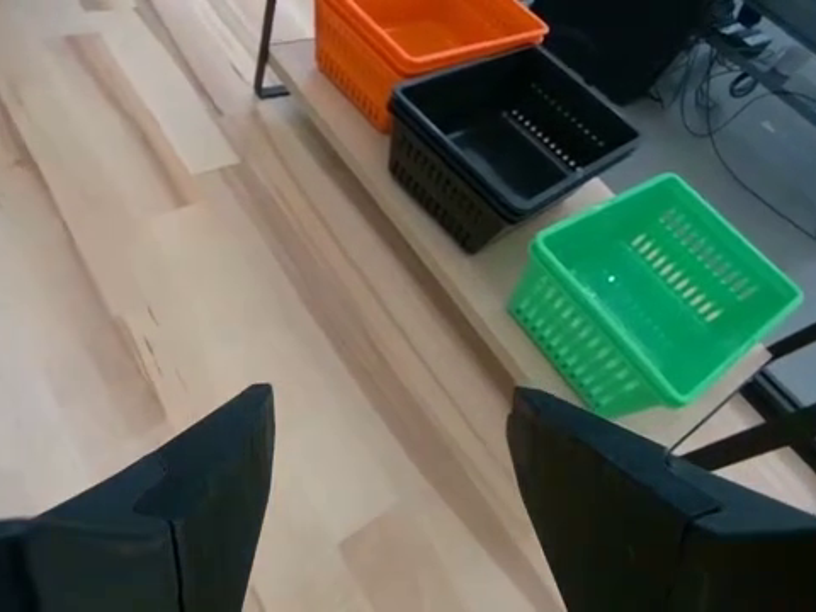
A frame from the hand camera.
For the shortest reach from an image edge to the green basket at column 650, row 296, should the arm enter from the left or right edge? right
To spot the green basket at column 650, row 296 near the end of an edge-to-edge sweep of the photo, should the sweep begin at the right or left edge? left
